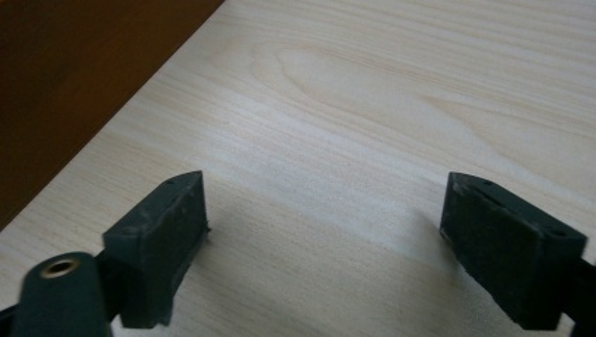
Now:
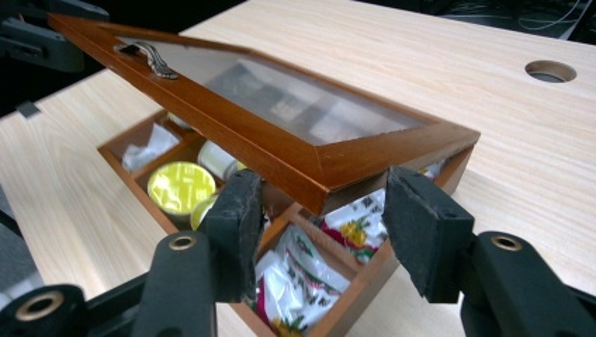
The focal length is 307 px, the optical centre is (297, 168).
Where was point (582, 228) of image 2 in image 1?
[390, 16]
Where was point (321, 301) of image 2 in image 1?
out of view
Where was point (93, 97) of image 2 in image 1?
out of view
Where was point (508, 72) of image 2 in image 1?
out of view
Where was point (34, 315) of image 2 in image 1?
on the gripper
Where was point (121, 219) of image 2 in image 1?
out of view
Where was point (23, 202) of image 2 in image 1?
out of view
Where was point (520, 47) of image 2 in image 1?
out of view
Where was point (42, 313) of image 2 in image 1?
on the gripper
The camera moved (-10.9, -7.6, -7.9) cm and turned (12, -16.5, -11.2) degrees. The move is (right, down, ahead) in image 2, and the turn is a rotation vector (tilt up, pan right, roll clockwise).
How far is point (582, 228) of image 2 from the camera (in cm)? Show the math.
Same point in image 1: (390, 16)
Lens distortion: small
Corrected for the turn = (390, 16) rotated by (-12, 16.5, 11.2) degrees = (512, 104)
Disparity in y = 104 − 228 = -124 px
Pixels from centre = 104 − 168 = -64 px
Depth = (focal length × move down − pixels from centre × move ahead) / disparity = (307 × (-7.6) − (-64) × (-7.9)) / (-124) = (-2333.2 − 505.6) / (-124) = -2838.8 / (-124) = 22.9 cm
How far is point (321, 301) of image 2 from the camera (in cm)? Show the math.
Same point in image 1: out of view, so can't triangulate
Depth ≈ 18.3 cm
